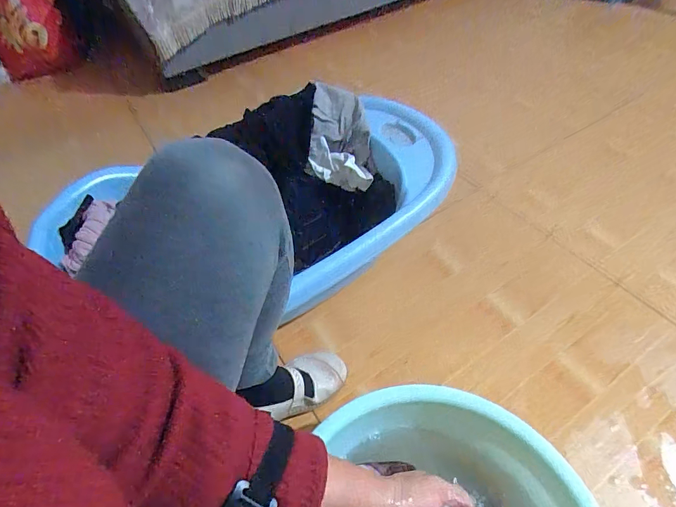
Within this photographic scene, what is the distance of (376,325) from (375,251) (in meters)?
0.20

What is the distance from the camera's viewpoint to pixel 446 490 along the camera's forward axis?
349mm

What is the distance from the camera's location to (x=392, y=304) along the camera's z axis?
0.76m

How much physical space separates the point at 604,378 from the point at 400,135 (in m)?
0.57

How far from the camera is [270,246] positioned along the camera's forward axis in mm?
336

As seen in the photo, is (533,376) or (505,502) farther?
(533,376)

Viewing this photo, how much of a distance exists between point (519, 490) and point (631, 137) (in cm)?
91.8

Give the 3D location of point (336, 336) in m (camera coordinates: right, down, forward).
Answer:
(-0.002, 0.159, 0.732)

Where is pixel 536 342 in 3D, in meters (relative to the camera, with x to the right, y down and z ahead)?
(0.343, 0.153, 0.661)

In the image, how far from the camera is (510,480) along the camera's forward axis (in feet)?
1.61

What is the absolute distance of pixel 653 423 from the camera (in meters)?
0.58

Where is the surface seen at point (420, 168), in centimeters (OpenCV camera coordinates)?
(15.8, -16.4, 73.5)

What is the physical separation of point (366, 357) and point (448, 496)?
1.136ft

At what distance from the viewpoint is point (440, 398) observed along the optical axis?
509 millimetres

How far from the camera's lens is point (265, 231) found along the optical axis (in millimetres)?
332

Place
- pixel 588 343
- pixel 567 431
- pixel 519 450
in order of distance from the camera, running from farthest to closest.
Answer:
pixel 588 343 > pixel 567 431 > pixel 519 450

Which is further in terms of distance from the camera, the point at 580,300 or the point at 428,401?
the point at 580,300

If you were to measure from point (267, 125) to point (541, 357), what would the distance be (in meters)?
0.72

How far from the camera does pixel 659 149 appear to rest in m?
0.93

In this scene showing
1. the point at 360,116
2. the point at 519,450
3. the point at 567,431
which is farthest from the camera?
the point at 360,116

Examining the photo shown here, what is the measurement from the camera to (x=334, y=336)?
73.2 centimetres

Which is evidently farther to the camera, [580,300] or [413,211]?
[580,300]

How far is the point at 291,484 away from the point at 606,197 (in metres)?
0.92
